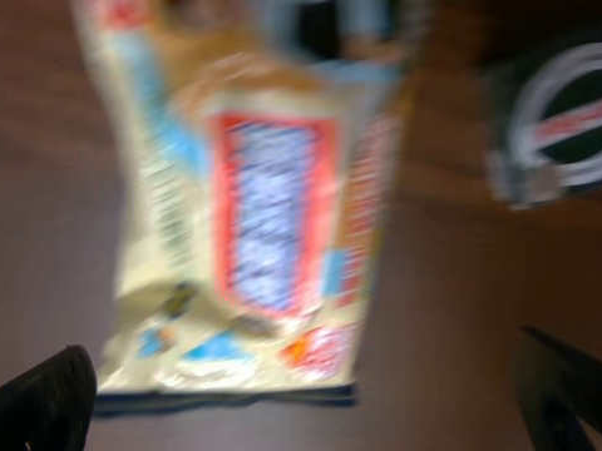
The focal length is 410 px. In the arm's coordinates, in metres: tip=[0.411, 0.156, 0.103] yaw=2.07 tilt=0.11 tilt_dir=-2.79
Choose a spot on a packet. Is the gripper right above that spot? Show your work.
Packet: pixel (257, 89)
Spot straight below the gripper: (289, 249)
Error right in the image ≈ -0.010 m
Error up in the image ≈ 0.063 m
Image right, in the arm's axes = (cos(yaw), sin(yaw)) = (cos(2.07), sin(2.07)) = (-0.479, 0.878)
Image up, in the arm's axes = (-sin(yaw), cos(yaw)) = (-0.878, -0.479)
Move = error right · image right + error up · image up = -0.010 · (-0.479, 0.878) + 0.063 · (-0.878, -0.479) = (-0.051, -0.039) m
Target = tip + move = (0.411, 0.156) + (-0.051, -0.039) = (0.360, 0.117) m
Distance to move = √((-0.051)² + (-0.039)²) = 0.064 m
Lined up (within 0.02 m)? 0.064 ≥ 0.02, so no
